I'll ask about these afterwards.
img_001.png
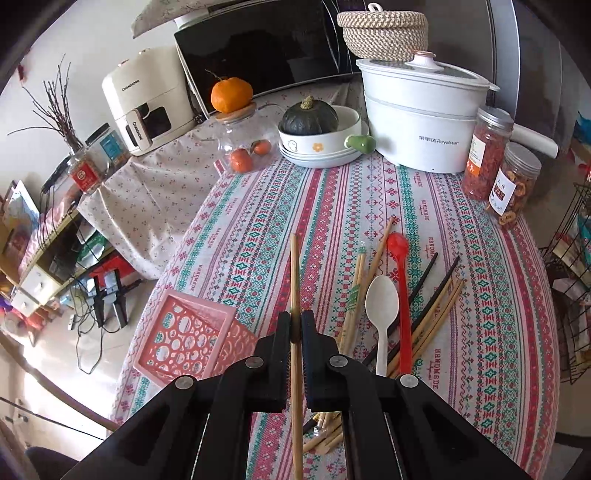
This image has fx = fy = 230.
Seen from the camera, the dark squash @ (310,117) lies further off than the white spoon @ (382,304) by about 103mm.
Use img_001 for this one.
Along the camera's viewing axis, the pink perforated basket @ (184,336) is 181mm out.
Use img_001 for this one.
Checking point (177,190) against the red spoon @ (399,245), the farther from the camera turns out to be point (177,190).
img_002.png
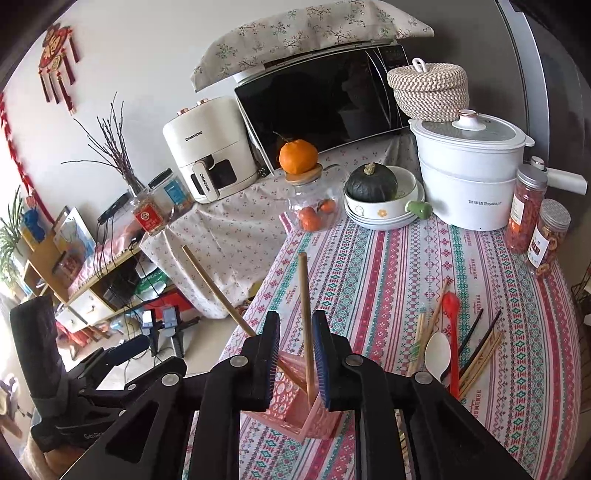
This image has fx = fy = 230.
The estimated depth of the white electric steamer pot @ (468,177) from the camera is 258mm.
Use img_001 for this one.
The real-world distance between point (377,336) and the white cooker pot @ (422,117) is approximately 290mm.
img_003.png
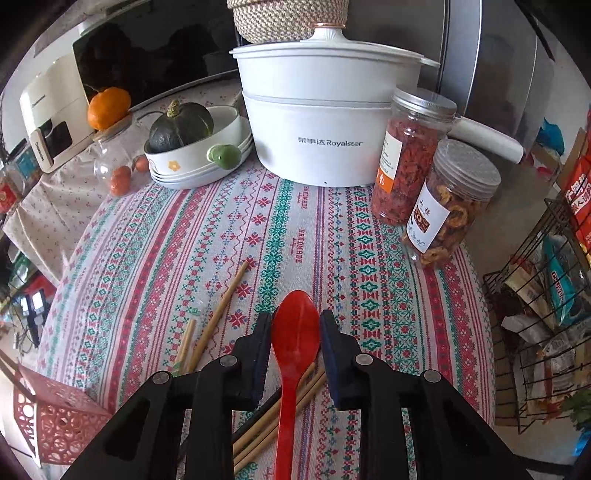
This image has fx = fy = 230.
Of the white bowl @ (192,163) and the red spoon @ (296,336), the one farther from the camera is the white bowl.
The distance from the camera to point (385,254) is 217mm.
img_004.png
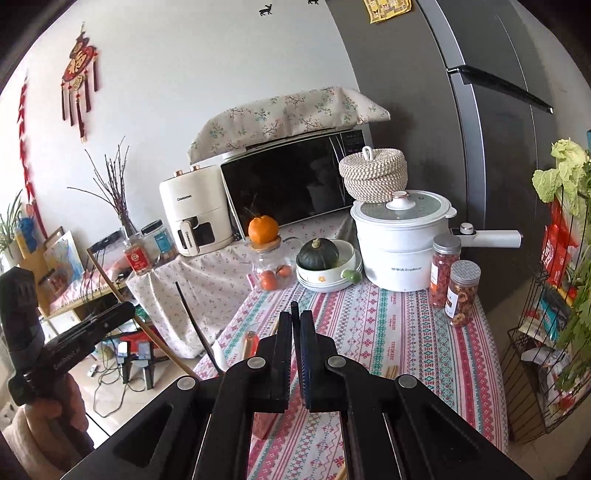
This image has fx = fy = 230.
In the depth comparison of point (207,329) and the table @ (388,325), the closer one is the table @ (388,325).
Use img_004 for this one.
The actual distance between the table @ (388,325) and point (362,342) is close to 65mm.
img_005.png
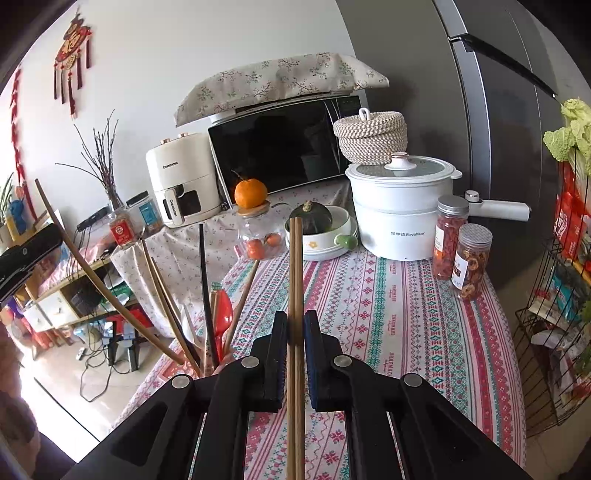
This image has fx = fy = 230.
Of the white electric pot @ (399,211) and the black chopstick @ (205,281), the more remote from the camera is the white electric pot.
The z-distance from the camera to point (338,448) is 185mm.
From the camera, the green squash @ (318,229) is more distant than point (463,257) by 199mm.
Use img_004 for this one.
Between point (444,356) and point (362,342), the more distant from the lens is point (362,342).
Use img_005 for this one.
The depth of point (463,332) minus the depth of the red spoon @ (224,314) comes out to 48mm.
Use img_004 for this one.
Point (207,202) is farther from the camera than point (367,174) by 251mm.
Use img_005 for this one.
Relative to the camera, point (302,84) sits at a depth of 473mm.
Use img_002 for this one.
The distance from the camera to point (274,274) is 448mm.
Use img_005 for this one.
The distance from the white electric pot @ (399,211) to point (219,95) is 507mm.
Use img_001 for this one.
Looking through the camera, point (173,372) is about 151mm away.
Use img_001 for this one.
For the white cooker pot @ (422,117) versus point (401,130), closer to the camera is the white cooker pot @ (422,117).
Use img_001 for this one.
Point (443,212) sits 268mm from the camera.
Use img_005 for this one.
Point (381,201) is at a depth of 371mm.
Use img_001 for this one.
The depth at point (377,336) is 207mm.
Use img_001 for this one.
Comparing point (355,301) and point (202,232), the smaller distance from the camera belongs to point (355,301).
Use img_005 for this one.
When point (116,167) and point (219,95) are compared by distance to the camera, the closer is point (219,95).
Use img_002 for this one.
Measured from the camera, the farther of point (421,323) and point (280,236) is point (280,236).
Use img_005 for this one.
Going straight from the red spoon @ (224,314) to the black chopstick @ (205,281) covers 40mm.
